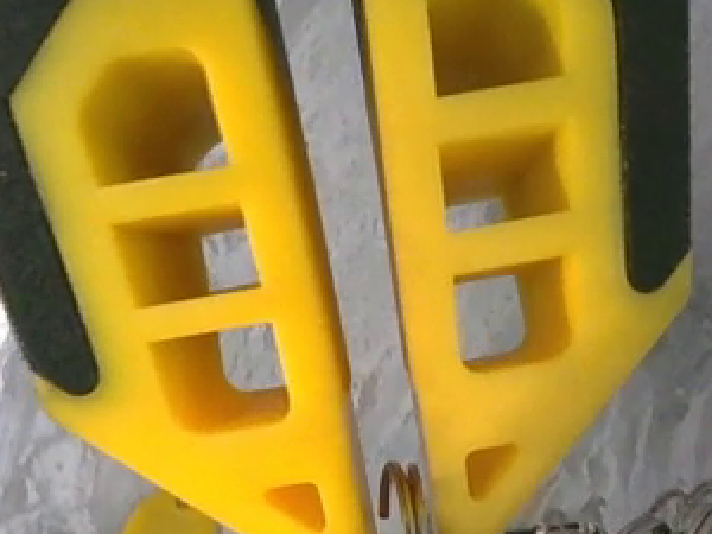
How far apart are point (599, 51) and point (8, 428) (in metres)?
0.22

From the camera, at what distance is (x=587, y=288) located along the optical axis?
0.267 ft

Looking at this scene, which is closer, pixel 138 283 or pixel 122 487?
pixel 138 283

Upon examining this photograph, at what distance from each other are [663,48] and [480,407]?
0.04m

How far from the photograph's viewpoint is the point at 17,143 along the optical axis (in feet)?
0.25

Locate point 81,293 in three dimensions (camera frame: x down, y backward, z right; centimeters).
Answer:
(0.2, -7.9, -2.3)

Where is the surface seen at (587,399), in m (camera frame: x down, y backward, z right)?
(0.012, -0.085, 0.021)

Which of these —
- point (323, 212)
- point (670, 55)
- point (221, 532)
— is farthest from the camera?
point (323, 212)

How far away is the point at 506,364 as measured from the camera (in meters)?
0.09

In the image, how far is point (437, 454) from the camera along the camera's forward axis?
0.09m

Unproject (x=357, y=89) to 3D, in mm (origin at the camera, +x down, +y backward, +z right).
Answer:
(-58, -303, 1)

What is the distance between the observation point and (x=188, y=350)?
8.8 centimetres

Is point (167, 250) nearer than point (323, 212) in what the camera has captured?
Yes

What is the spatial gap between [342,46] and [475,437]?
0.790ft

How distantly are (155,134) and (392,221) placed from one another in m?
0.03

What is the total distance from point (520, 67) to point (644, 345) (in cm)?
2.8

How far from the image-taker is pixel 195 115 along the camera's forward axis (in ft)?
0.29

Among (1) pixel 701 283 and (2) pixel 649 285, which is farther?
(1) pixel 701 283

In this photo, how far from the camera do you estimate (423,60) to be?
0.245ft

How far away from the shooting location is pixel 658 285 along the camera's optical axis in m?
0.08

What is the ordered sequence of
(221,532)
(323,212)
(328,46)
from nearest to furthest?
(221,532), (323,212), (328,46)

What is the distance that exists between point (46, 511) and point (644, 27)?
218 millimetres

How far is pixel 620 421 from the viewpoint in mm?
268
